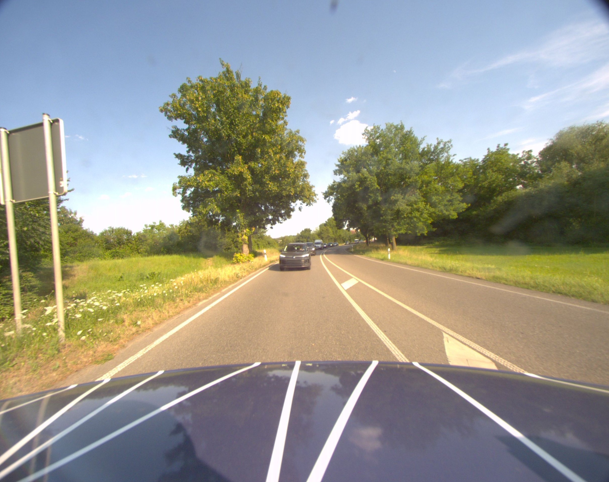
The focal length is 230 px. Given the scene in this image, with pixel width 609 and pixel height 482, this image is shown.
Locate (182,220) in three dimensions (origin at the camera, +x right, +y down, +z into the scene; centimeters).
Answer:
(-2012, -341, 3692)

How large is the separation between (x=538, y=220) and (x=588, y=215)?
195 inches

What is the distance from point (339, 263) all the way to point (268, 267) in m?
5.64

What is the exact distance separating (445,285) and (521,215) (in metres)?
36.0

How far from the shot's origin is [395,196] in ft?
85.0

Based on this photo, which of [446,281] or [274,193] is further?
[274,193]

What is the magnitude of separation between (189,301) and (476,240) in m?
46.6

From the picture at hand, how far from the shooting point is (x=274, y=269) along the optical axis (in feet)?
50.2

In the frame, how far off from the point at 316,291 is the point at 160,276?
759 cm

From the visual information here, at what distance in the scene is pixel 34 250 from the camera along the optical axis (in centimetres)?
656

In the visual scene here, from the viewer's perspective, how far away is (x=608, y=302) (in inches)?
223

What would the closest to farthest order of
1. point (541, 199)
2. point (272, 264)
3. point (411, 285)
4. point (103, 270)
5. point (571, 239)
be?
point (411, 285)
point (103, 270)
point (272, 264)
point (571, 239)
point (541, 199)

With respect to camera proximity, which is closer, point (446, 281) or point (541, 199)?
point (446, 281)

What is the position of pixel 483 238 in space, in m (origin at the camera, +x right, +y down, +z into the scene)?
(29.88, -0.30, 39.38)

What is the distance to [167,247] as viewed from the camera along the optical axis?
2804 centimetres

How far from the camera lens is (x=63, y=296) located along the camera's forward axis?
8.56 metres

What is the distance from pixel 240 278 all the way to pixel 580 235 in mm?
38295

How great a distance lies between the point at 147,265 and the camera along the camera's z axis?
46.9 feet

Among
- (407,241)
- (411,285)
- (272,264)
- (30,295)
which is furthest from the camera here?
(407,241)

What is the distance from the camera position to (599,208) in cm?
2591

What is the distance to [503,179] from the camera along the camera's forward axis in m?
50.6

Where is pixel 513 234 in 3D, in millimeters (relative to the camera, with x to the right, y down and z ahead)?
(30098, -907, 34074)
